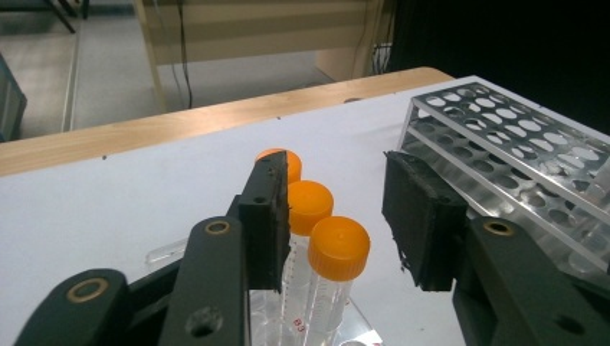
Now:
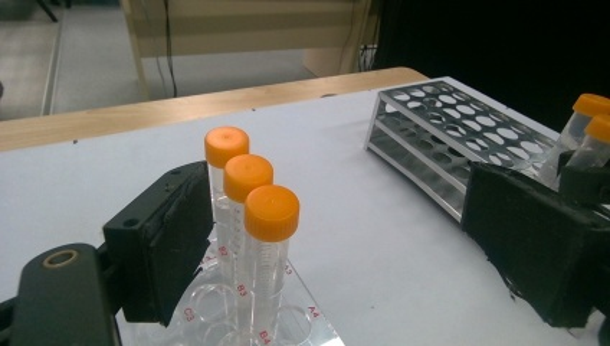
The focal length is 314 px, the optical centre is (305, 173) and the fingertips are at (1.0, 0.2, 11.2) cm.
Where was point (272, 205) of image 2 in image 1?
[340, 241]
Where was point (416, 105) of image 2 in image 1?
[448, 109]
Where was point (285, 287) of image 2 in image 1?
[342, 320]
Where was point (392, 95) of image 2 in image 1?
[425, 101]
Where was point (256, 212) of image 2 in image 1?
[322, 248]
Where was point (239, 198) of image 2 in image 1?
[299, 230]
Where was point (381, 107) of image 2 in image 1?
[415, 113]
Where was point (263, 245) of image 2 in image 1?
[327, 283]
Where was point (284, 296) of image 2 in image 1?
[340, 330]
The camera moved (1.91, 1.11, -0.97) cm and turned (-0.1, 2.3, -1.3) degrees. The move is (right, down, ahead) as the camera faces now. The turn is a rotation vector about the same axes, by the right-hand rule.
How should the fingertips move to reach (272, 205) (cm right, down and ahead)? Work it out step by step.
Match in image 1: (340, 241)
Lens distortion: small
Corrected for the turn = (340, 241) rotated by (0.1, -2.3, 1.3) degrees = (326, 241)
Shift in x = 326 - 272 = 54 px
Pixels from centre = 326 - 305 = 21 px
Depth = (focal length × move right - pixels from centre × move ahead) / shift = (314 × 1.91 - 21 × (-0.97)) / 54 = (599.74 - (-20.37)) / 54 = 620.11 / 54 = 11.5 cm
Right of the camera = (x - centre x) × depth / focal length = (272 - 305) × 11.5 / 314 = -1.2 cm
Down from the camera = (y - centre y) × depth / focal length = (205 - 173) × 11.5 / 314 = 1.2 cm
From the fingertips = (right, down, depth) - fingertips = (-1.2, 1.2, 11.5) - (1.0, 0.2, 11.2) = (-2.2, 1.0, 0.3) cm
If I closed now, would that point be between the fingertips? maybe
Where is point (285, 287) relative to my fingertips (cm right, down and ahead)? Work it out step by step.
Match in image 1: (342, 320)
Lens distortion: small
Corrected for the turn = (342, 320) rotated by (0.1, -2.3, 1.3) degrees = (326, 319)
Shift in x = 326 - 285 = 41 px
Pixels from centre = 326 - 305 = 21 px
Depth = (focal length × move right - pixels from centre × move ahead) / shift = (314 × 1.91 - 21 × (-0.97)) / 41 = (599.74 - (-20.37)) / 41 = 620.11 / 41 = 15.1 cm
Right of the camera = (x - centre x) × depth / focal length = (285 - 305) × 15.1 / 314 = -1.0 cm
Down from the camera = (y - centre y) × depth / focal length = (287 - 173) × 15.1 / 314 = 5.5 cm
From the fingertips = (right, down, depth) - fingertips = (-1.0, 5.5, 15.1) - (1.0, 0.2, 11.2) = (-2.0, 5.3, 3.9) cm
If I closed now, would that point be between the fingertips? no
